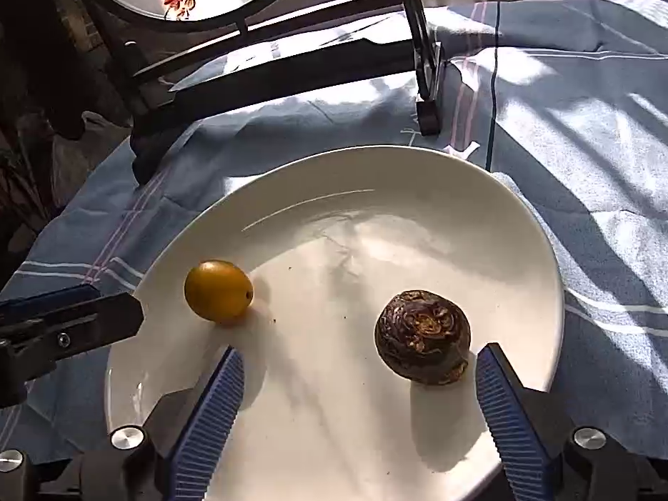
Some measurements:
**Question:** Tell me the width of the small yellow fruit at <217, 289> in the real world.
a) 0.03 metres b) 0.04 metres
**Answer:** b) 0.04 metres

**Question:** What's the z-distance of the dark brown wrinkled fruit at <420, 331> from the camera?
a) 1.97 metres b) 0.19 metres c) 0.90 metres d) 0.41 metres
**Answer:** b) 0.19 metres

